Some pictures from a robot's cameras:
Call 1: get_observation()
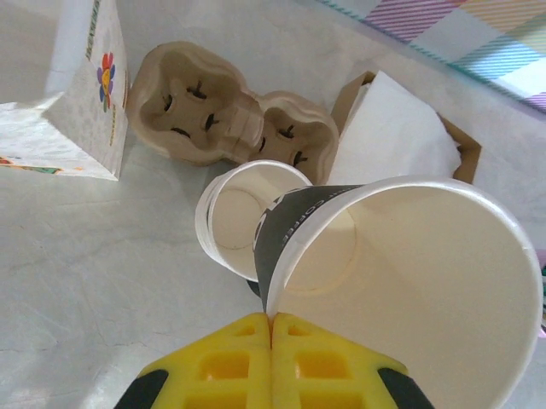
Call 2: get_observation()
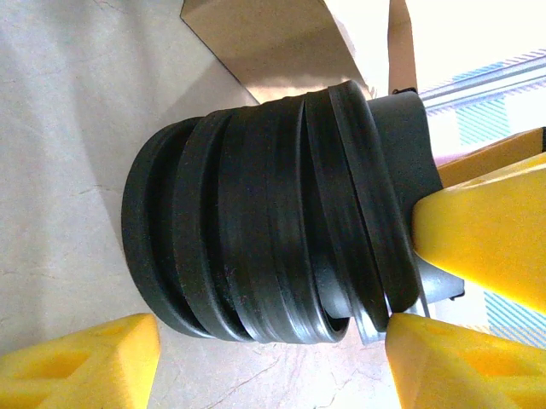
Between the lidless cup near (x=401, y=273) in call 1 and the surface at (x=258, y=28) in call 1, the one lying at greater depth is the surface at (x=258, y=28) in call 1.
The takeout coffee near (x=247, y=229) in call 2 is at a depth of 8.9 cm.
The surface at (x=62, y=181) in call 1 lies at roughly 35.6 cm from the camera.
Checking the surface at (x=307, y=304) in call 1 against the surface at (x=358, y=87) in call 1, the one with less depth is the surface at (x=307, y=304) in call 1.
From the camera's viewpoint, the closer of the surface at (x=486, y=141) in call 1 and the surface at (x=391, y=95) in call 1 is the surface at (x=391, y=95) in call 1.
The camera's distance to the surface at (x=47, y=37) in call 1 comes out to 12.2 cm.
